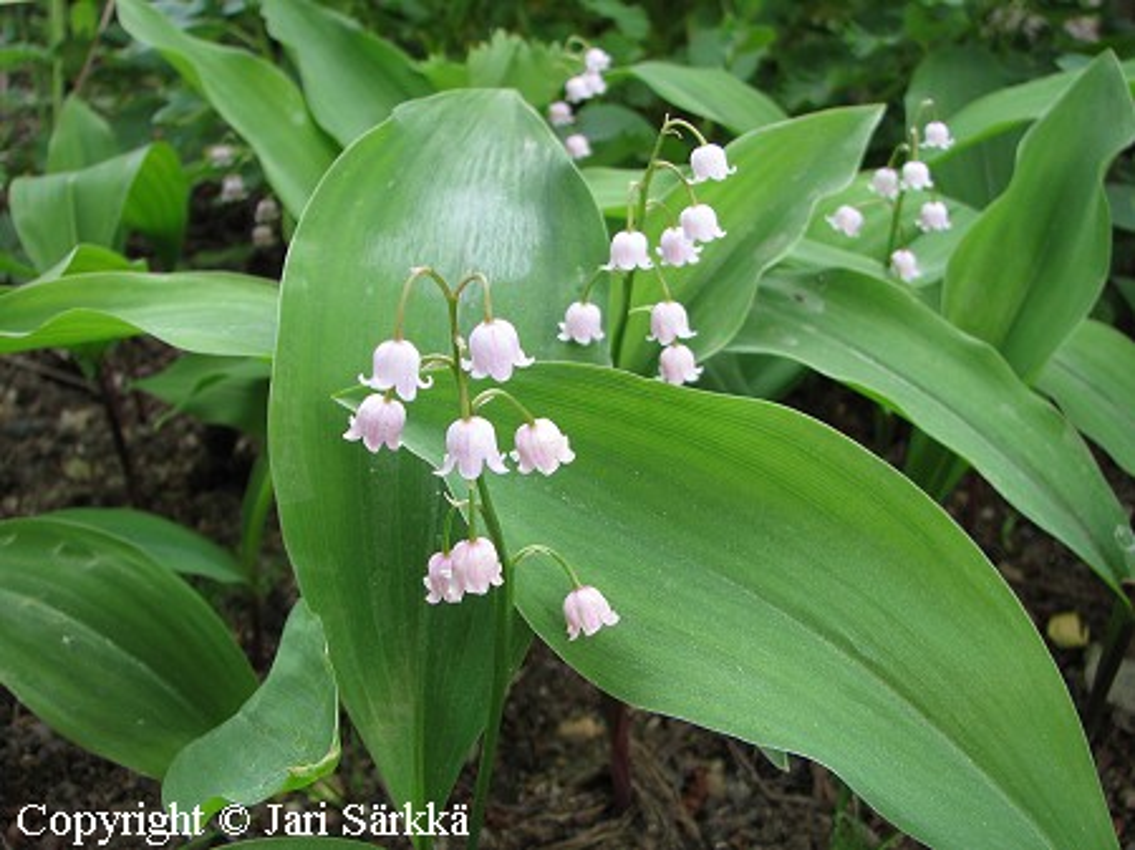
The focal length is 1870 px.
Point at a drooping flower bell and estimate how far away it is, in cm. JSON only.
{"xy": [472, 450], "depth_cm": 23.9}
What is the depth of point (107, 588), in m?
0.311
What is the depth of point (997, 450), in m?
0.314
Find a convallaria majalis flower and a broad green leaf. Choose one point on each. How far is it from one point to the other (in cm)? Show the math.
Convallaria majalis flower: at (475, 442), depth ≈ 23.9 cm
Broad green leaf: at (331, 334), depth ≈ 28.7 cm
Gap across the image ≈ 2.9 cm
Depth gap = 28.7 − 23.9 = 4.8 cm
Distance = √(gap across the image² + depth gap²) = √(2.9² + 4.8²) = 5.6 cm
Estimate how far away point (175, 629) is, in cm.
31.4
